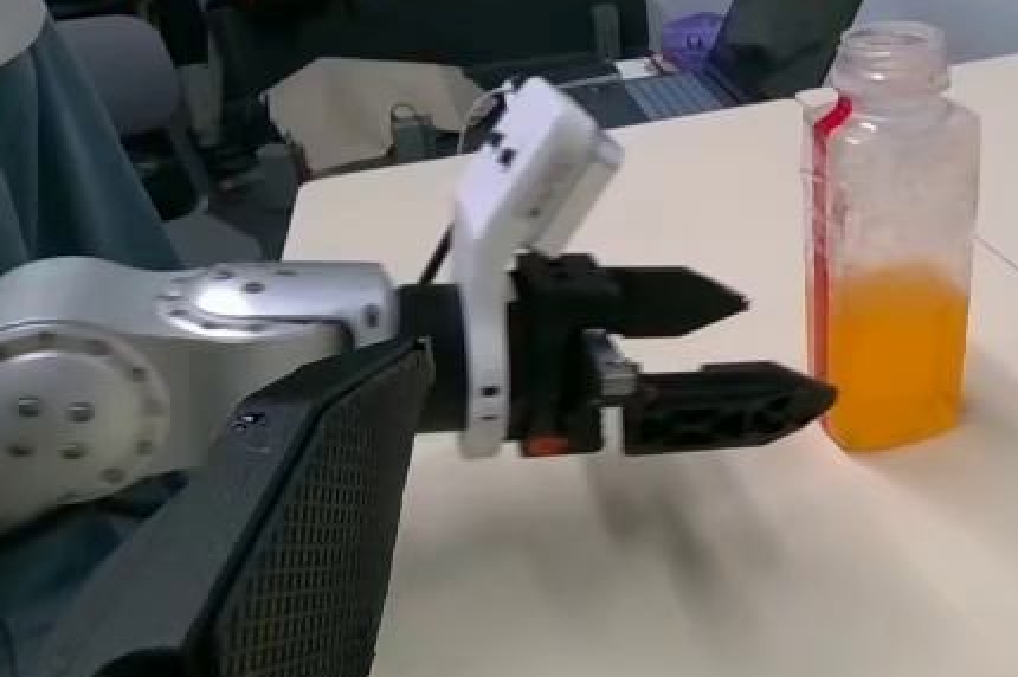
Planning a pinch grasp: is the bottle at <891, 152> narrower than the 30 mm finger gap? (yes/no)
No.
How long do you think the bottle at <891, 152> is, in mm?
159 mm.
